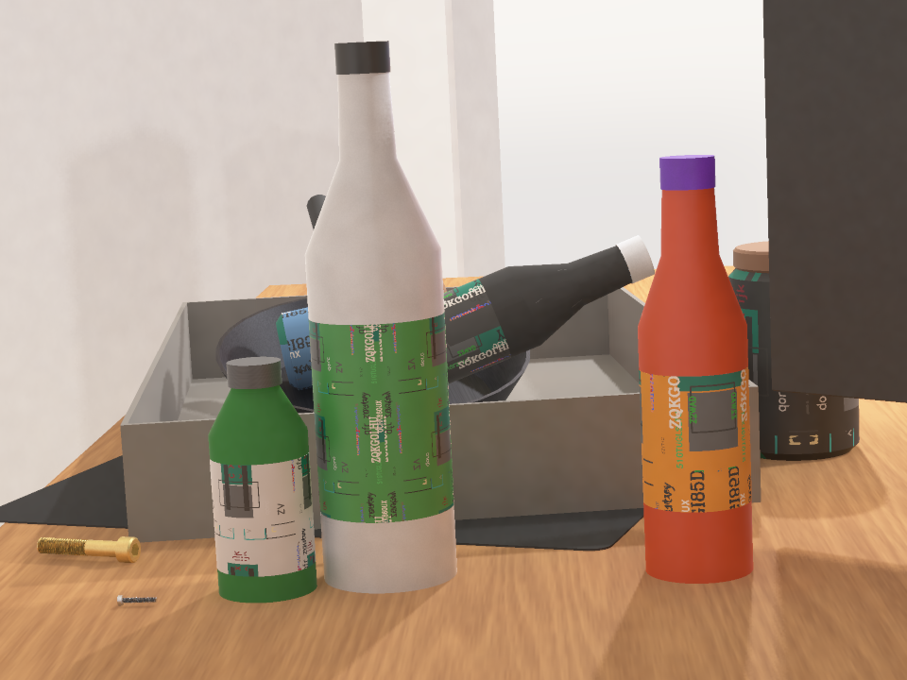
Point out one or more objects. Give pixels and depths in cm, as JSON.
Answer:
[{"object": "bolt", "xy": [135, 600], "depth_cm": 105.9}]

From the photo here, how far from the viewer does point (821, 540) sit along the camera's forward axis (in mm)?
1126

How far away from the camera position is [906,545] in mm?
1106

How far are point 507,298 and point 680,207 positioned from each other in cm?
30.1

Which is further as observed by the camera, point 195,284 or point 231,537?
point 195,284

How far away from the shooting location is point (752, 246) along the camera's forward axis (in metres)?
1.36

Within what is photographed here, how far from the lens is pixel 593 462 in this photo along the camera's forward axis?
47.76 inches

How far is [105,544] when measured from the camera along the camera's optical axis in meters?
1.15

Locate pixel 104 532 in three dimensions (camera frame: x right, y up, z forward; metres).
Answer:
(-0.223, -0.123, 1.230)

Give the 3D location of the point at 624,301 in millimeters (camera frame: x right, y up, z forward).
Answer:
(152, 34, 1703)

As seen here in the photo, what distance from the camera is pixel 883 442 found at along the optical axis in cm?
138.4

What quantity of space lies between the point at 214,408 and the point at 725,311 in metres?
0.69

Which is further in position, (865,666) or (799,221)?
(799,221)

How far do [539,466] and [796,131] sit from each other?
26.1cm

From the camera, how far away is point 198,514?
1199 mm

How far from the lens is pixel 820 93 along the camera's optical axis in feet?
3.73

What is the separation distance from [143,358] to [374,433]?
3.82 m
